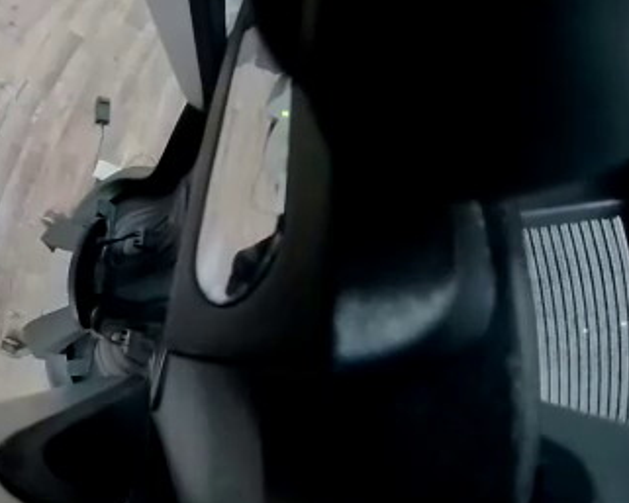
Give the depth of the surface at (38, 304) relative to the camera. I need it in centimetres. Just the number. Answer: 60
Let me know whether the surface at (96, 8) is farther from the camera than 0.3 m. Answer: Yes
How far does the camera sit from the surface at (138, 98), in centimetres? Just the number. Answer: 90
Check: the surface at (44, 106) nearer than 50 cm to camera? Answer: No
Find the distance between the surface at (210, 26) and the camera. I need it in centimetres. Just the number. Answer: 11
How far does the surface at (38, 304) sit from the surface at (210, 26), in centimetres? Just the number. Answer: 90
